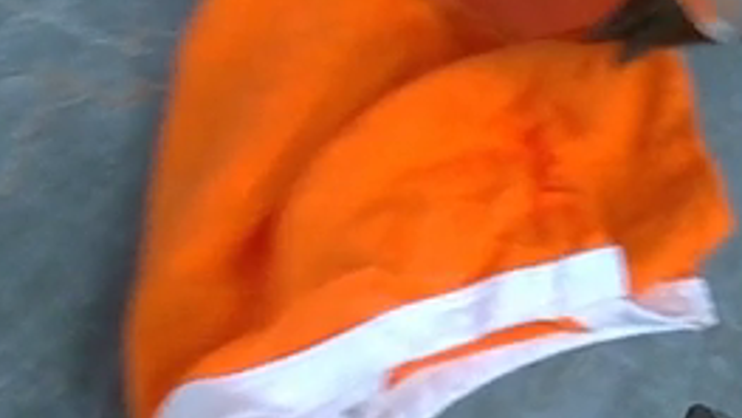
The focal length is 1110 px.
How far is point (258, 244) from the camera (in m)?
0.322
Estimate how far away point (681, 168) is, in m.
0.400
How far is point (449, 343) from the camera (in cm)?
34.9
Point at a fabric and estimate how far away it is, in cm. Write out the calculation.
Position in the image: (416, 193)
Endpoints: (158, 148), (697, 262)
Span in the image = sqrt((697 - 158)^2 + (262 - 148)^2) = 551 px
Actual span ≈ 18.8 cm
Distance = focal length * actual span / span in the image = 1110 * 18.8 / 551 = 37.9 cm
